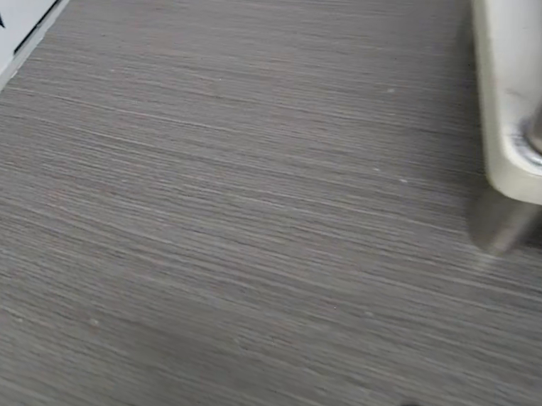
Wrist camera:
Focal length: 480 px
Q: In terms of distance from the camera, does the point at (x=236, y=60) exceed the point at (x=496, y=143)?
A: yes
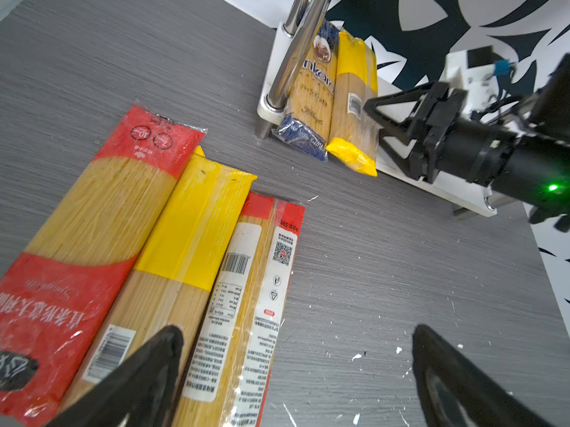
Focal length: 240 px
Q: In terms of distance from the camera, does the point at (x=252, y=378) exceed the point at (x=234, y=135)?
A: no
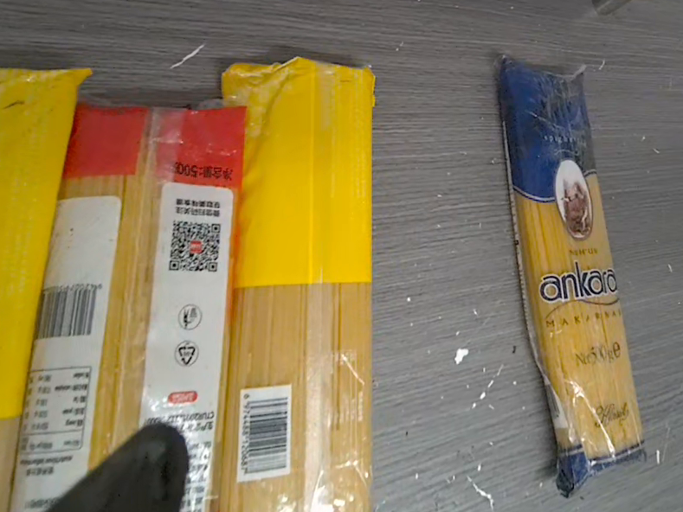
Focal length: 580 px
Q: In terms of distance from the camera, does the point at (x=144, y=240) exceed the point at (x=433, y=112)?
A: no
